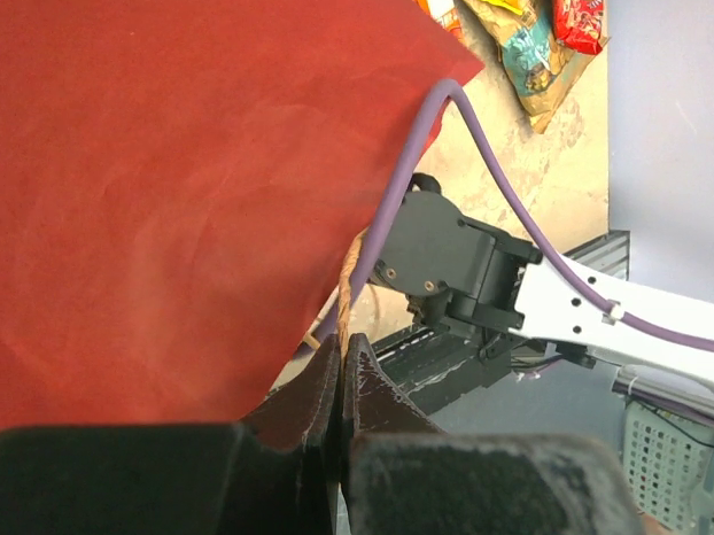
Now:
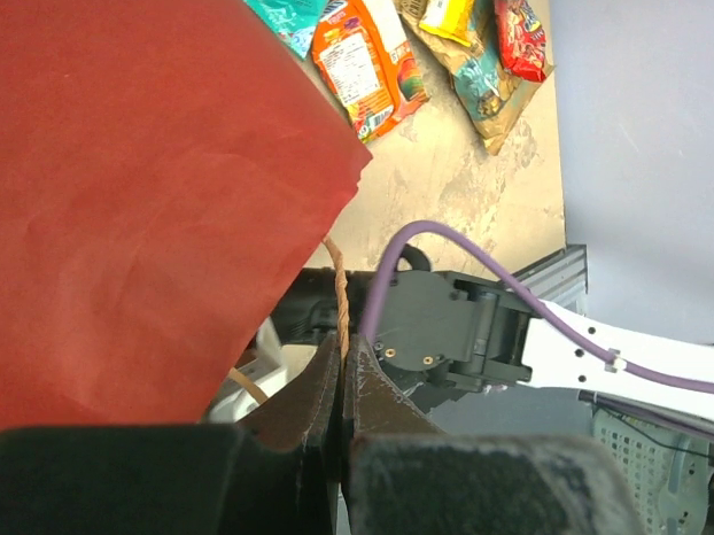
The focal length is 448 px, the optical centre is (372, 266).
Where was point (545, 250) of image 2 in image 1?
[587, 236]
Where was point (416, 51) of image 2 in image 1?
[463, 19]
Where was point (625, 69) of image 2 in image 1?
[688, 41]
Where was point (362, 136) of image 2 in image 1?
hidden
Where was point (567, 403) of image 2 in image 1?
[600, 394]
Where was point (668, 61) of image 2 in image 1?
out of view
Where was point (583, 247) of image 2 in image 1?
[627, 233]
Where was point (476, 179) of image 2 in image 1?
[519, 159]
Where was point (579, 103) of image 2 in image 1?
[632, 79]
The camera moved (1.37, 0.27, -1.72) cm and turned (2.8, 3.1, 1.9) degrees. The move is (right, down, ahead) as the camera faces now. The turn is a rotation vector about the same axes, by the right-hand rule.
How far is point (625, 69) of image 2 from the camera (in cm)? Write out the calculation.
Same point in image 1: (688, 41)
Lens distortion: small
Corrected for the turn = (688, 41) rotated by (-2.8, -3.1, -1.9) degrees = (640, 66)
Disparity in x = 640 - 625 = 15 px
Pixels from centre = 640 - 372 = 268 px
Depth = (focal length · move right - pixels from centre · move ahead) / disparity = (448 · 1.37 - 268 · (-1.72)) / 15 = (613.76 - (-460.96)) / 15 = 1074.72 / 15 = 71.6 cm
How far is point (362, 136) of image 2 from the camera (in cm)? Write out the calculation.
Same point in image 1: hidden, so can't triangulate
Depth by eye ≈ 49.7 cm
